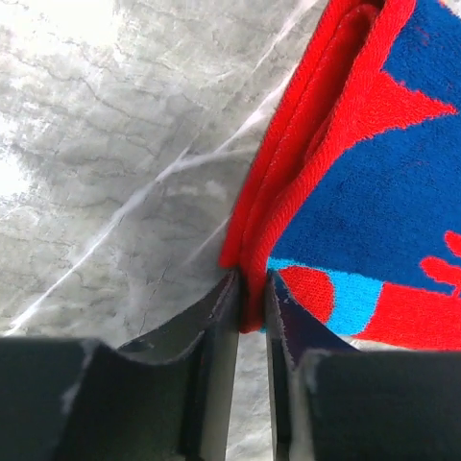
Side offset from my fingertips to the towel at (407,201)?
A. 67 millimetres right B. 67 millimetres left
A. 67 millimetres right
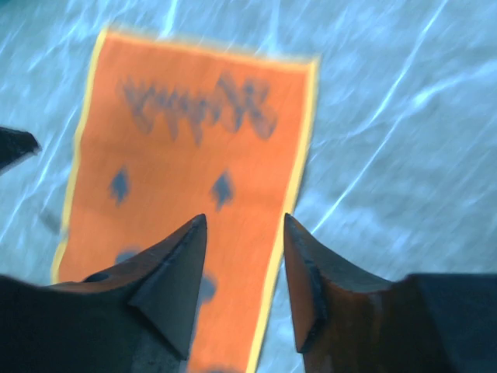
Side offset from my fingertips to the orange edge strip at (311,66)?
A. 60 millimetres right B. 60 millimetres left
A. 60 millimetres right
